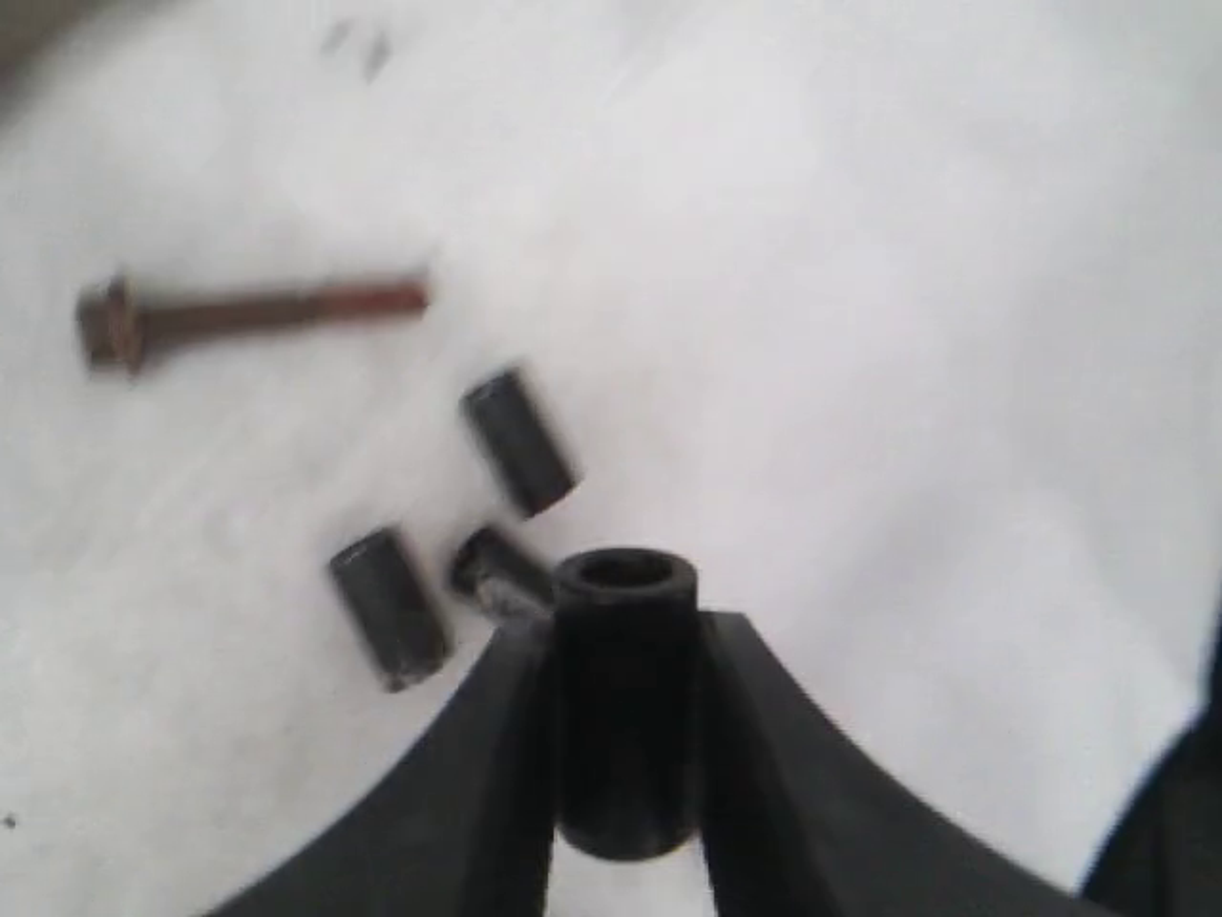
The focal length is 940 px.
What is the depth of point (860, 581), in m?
0.237
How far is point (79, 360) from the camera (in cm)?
16.0
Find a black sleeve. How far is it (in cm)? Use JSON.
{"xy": [627, 738], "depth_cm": 10.1}
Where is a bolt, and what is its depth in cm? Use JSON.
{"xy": [249, 314], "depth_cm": 17.0}
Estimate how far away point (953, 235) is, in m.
0.236
